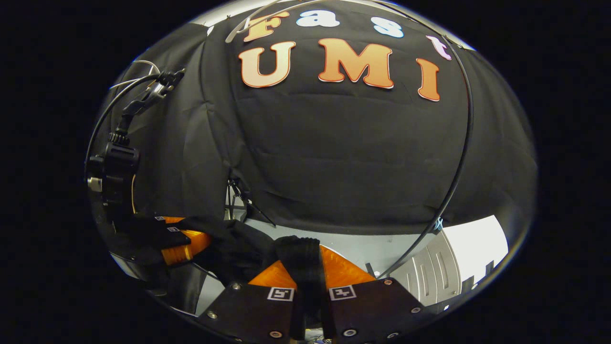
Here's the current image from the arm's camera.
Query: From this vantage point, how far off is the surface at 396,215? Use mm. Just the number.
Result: 999
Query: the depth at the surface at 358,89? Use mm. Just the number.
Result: 577
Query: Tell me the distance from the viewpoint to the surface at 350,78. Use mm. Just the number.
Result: 552
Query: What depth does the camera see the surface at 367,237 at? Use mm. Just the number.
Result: 1197
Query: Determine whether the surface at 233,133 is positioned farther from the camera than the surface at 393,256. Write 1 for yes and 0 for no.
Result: 0
